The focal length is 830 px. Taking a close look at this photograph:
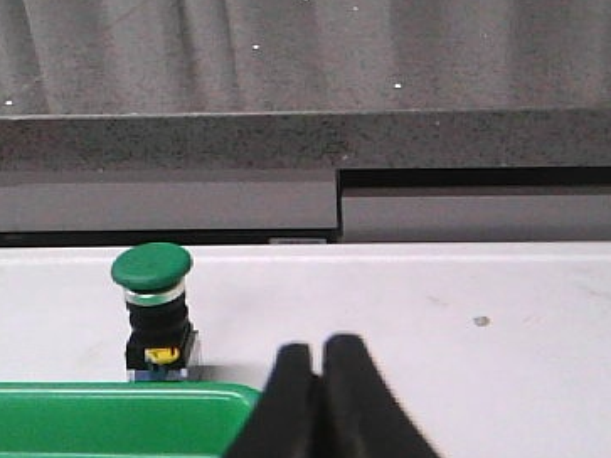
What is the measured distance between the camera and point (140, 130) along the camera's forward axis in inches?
20.88

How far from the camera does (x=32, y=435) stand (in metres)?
0.397

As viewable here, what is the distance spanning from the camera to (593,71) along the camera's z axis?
0.560m

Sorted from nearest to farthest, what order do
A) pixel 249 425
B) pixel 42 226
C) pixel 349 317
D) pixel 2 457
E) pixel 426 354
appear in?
pixel 249 425
pixel 2 457
pixel 426 354
pixel 349 317
pixel 42 226

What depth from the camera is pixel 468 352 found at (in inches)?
17.78

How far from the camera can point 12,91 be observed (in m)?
0.585

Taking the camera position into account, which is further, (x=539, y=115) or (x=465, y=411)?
(x=539, y=115)

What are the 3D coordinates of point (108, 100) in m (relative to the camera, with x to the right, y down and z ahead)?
(-0.134, -0.087, 0.559)

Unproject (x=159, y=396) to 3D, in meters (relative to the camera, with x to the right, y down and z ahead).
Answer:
(-0.068, 0.077, 0.390)

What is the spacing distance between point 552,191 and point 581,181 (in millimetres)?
19

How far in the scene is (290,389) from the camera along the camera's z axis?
9.8cm

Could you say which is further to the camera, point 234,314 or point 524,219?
point 524,219

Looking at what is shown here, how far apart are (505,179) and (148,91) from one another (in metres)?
0.249

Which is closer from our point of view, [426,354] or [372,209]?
[426,354]

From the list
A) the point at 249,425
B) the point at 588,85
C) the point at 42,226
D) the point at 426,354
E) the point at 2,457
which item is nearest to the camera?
the point at 249,425

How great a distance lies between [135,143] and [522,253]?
10.27 inches

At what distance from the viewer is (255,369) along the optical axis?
44.9 centimetres

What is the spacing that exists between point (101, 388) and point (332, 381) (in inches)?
12.53

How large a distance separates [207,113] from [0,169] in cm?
14.5

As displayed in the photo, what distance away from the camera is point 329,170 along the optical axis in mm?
546

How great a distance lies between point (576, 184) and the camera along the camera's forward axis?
0.540 metres

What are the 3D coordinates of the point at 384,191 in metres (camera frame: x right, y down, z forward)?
(0.053, -0.025, 0.554)

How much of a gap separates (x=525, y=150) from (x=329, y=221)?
0.140 meters
